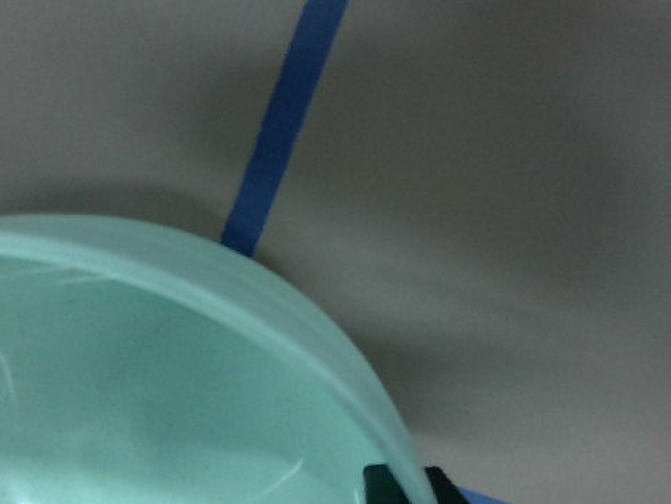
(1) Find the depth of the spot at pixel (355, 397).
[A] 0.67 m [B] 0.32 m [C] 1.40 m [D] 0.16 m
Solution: [D] 0.16 m
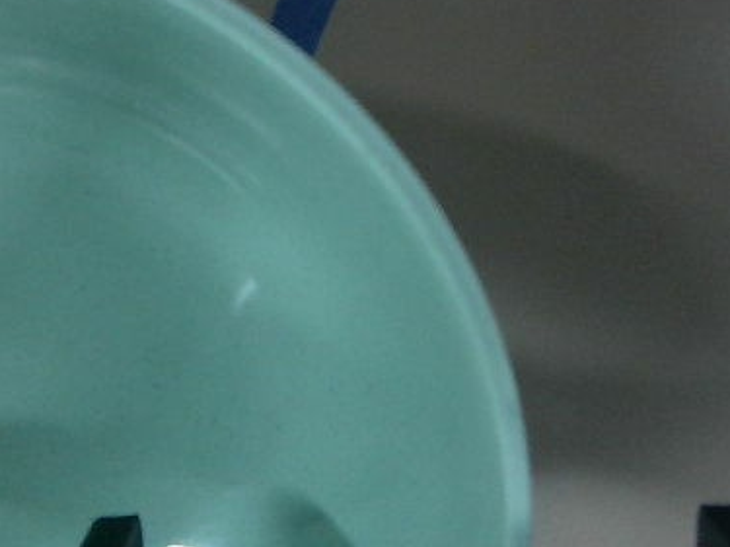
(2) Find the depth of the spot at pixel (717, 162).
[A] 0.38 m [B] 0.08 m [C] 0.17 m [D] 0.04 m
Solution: [C] 0.17 m
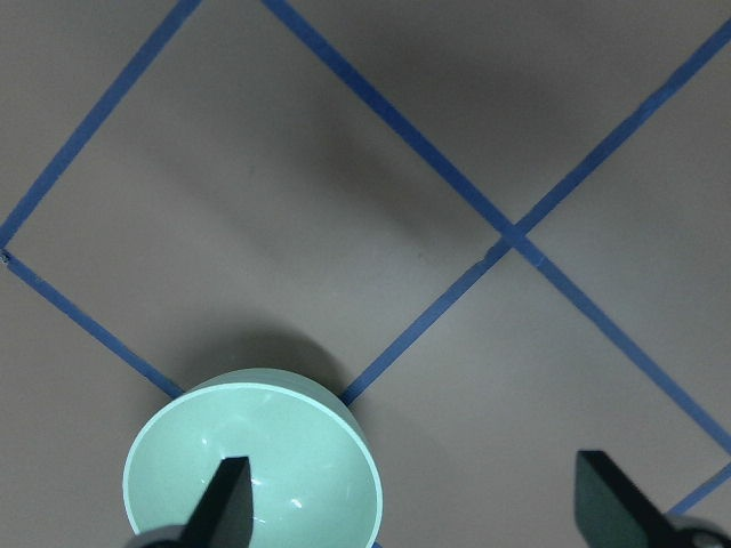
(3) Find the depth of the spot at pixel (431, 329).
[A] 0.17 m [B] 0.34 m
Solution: [B] 0.34 m
